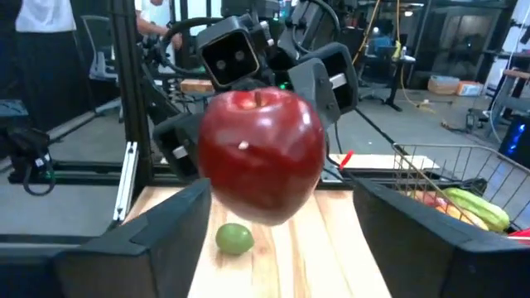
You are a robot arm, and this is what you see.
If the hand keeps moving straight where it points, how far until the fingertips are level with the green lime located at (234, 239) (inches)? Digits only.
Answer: 9.5
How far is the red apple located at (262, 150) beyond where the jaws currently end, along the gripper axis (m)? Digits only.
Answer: 0.037
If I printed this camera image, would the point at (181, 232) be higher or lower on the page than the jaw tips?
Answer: Lower.
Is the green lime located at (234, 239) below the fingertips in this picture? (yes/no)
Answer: Yes.
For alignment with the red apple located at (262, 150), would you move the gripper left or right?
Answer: left
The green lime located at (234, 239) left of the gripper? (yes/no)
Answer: Yes.
